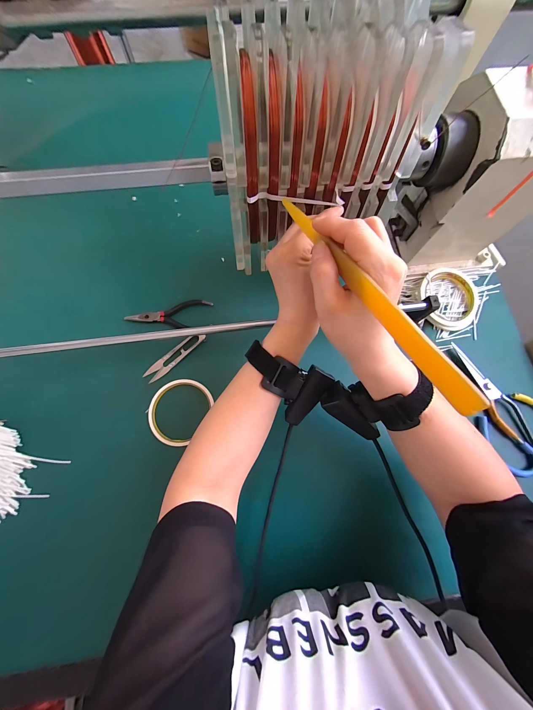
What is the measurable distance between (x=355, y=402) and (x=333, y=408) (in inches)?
0.87

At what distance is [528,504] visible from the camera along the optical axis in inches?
8.72

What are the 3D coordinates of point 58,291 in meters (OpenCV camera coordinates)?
(-0.342, -0.105, 0.423)

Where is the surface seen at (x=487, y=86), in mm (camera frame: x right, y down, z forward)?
(204, -249, 238)

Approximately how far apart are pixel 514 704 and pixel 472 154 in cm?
42.8

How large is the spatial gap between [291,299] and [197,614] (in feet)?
0.82

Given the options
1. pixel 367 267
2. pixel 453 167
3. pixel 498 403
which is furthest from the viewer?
pixel 498 403

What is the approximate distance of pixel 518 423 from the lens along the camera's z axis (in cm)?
36.6

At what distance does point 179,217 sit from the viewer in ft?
1.45

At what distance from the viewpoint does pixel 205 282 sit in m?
0.41

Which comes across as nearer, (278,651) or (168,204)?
(278,651)

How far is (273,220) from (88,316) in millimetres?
343

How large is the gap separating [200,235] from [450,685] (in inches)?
21.68

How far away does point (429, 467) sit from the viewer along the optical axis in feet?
0.84

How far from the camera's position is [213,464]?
242 mm

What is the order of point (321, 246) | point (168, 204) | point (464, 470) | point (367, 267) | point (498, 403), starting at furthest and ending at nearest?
point (168, 204)
point (498, 403)
point (464, 470)
point (321, 246)
point (367, 267)

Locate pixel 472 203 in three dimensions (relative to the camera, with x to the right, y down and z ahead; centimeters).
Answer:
(22.5, -16.6, 28.1)

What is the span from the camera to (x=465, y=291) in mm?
405

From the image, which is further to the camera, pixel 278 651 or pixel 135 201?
pixel 135 201

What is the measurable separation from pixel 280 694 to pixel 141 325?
39.7cm

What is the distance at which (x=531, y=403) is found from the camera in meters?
0.37

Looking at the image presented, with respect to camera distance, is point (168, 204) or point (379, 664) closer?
point (379, 664)

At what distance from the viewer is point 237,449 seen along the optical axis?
251 millimetres
